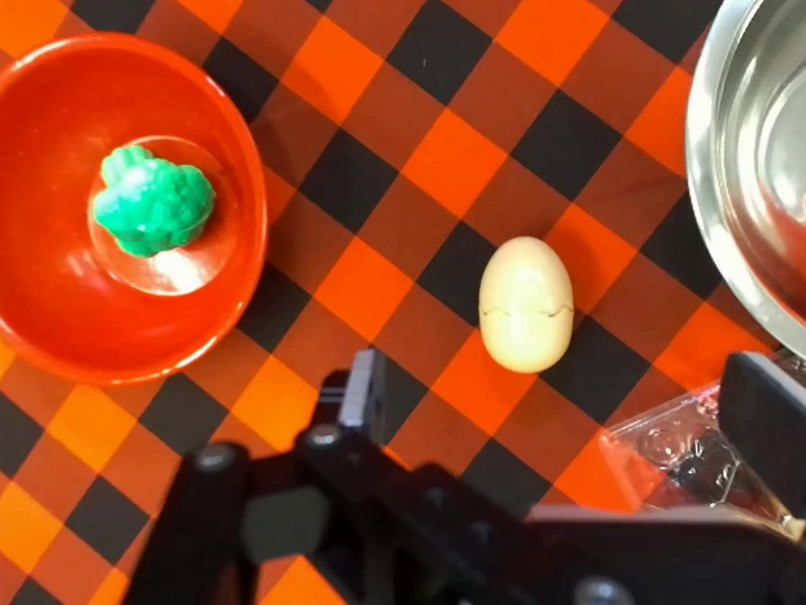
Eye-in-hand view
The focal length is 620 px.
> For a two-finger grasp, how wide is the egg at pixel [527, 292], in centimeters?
approx. 4.4 centimeters
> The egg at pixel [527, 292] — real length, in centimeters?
approx. 6.4 centimeters
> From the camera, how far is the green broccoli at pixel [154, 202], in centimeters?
approx. 29.5 centimeters
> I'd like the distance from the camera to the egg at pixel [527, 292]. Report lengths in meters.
approx. 0.283 meters
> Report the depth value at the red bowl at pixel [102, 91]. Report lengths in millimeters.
approx. 315 millimeters
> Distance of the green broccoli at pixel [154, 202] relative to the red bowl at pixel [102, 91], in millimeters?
approx. 74 millimeters
